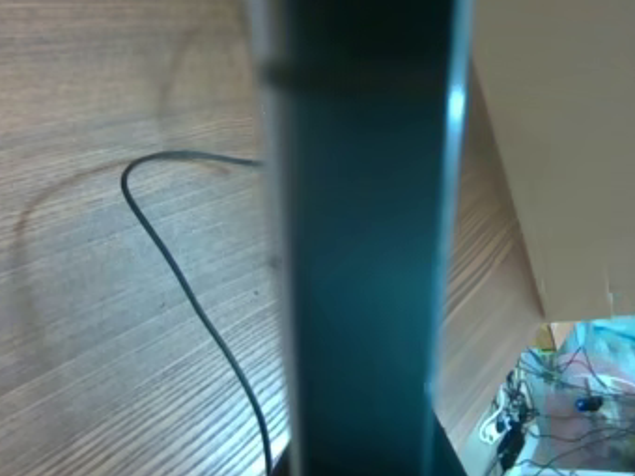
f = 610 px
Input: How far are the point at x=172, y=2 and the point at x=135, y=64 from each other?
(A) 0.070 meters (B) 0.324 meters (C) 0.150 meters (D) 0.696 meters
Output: (A) 0.070 meters
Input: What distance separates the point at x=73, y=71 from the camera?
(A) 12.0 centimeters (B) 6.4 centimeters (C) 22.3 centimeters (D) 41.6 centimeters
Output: (D) 41.6 centimeters
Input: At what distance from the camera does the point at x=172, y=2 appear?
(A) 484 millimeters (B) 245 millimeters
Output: (A) 484 millimeters
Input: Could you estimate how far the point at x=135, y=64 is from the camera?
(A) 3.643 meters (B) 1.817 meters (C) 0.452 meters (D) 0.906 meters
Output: (C) 0.452 meters
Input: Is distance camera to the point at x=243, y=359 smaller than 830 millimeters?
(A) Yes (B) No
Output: (A) Yes
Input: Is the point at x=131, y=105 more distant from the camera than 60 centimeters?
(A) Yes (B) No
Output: (B) No
